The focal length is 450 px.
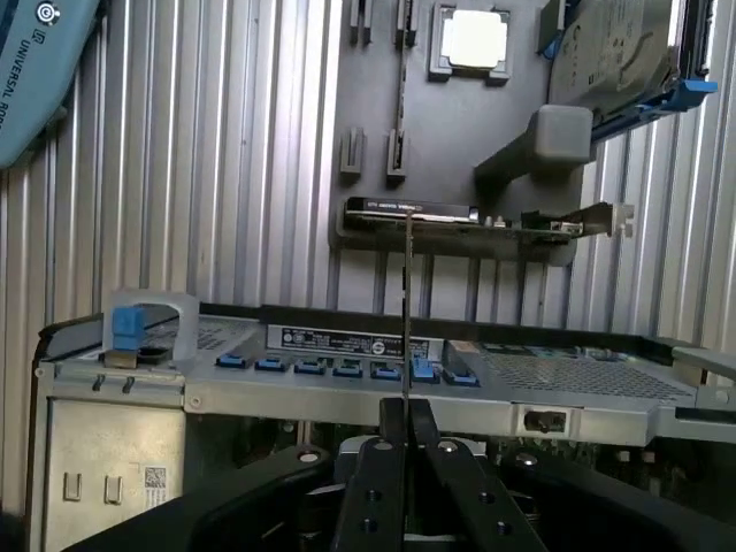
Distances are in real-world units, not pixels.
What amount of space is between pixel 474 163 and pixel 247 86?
0.647ft

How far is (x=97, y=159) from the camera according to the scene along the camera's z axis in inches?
14.66

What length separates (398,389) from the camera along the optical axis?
22.5cm

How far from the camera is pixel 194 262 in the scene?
37.9cm

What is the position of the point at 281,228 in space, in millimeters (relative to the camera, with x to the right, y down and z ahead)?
(-72, -44, 379)

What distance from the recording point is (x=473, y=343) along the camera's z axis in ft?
1.187

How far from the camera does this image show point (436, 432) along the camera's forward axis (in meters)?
0.120

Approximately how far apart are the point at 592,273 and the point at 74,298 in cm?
44.1

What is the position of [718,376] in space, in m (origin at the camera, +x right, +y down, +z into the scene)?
(0.235, 0.064, 0.299)

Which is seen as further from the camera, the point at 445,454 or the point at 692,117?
the point at 692,117

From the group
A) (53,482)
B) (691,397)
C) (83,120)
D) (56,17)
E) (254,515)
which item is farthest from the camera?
(83,120)

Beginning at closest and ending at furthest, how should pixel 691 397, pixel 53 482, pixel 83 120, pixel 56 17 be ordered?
1. pixel 53 482
2. pixel 691 397
3. pixel 56 17
4. pixel 83 120

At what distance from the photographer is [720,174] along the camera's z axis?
384mm

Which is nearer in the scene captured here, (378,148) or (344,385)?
(344,385)

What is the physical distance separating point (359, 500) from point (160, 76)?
39.4cm

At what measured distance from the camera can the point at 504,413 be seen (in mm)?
218

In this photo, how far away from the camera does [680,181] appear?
38.4 cm

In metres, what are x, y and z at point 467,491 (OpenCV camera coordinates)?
(0.019, 0.040, 0.086)

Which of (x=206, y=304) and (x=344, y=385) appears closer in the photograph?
(x=344, y=385)

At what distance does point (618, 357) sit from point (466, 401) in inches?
7.86

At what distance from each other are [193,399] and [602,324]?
0.335 meters

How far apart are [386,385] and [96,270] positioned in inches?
11.28

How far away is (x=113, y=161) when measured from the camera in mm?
372
